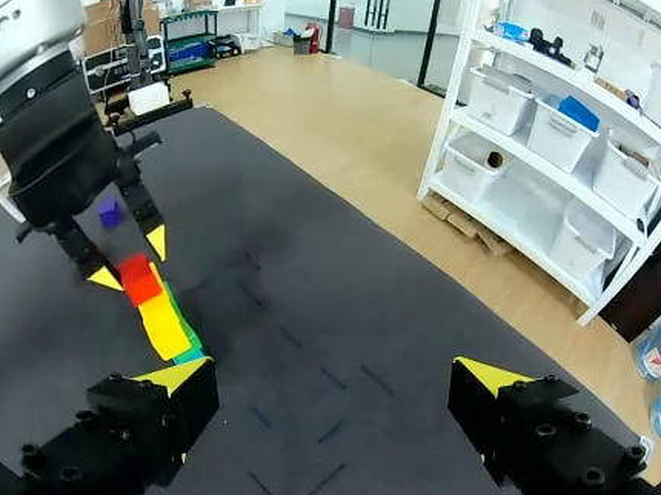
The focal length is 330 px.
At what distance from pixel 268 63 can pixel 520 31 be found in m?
2.967

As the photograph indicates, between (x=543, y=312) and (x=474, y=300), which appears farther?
(x=543, y=312)

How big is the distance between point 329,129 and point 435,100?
1.388m

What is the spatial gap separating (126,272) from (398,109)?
2.739 meters

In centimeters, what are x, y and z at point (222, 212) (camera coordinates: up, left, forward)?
(5.3, 16.6, 47.7)

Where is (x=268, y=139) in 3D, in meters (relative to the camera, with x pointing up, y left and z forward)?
(0.723, 0.419, 2.064)

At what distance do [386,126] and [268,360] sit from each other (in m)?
2.304

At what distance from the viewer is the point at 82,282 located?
1.189 feet

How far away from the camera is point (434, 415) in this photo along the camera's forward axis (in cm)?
29.5

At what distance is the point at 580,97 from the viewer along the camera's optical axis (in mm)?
1118

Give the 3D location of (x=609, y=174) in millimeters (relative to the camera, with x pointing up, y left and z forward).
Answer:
(289, -1080, 893)

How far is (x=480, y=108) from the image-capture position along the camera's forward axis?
1233 mm

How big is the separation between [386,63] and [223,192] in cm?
351.4

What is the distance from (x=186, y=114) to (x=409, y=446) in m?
0.809

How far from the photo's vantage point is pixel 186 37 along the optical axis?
2.758 meters

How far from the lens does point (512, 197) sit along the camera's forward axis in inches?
60.68

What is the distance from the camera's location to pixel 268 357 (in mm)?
330

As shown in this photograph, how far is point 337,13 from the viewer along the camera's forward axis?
325.2 centimetres

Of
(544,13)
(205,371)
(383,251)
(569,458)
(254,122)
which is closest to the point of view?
(569,458)

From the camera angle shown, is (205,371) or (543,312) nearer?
(205,371)

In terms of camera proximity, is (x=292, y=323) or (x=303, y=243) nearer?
(x=292, y=323)

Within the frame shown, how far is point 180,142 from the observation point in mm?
614

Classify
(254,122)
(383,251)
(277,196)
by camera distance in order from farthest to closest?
(254,122)
(277,196)
(383,251)
